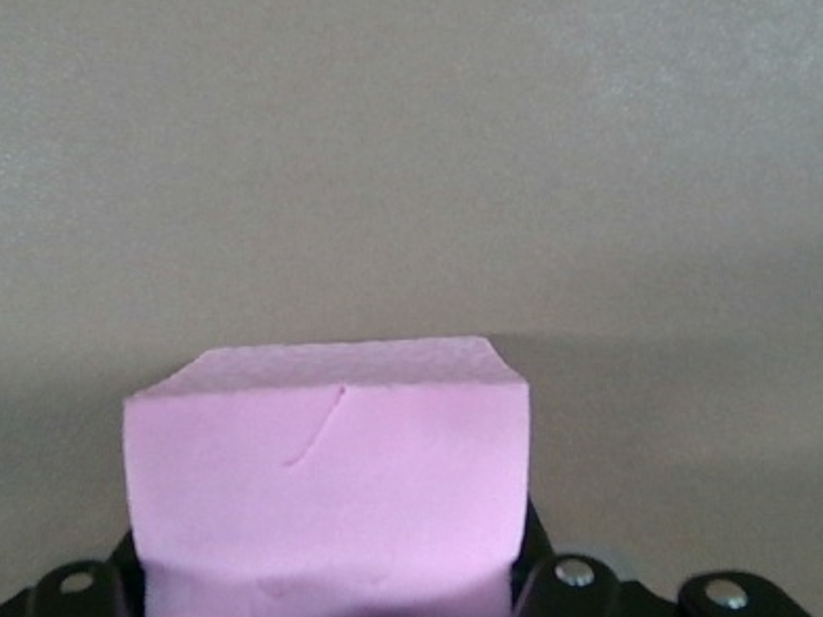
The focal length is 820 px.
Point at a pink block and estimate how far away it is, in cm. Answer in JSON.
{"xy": [326, 494], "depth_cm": 11.7}
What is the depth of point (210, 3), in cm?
19.7
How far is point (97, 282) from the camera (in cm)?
19.7
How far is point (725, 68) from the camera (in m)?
0.19
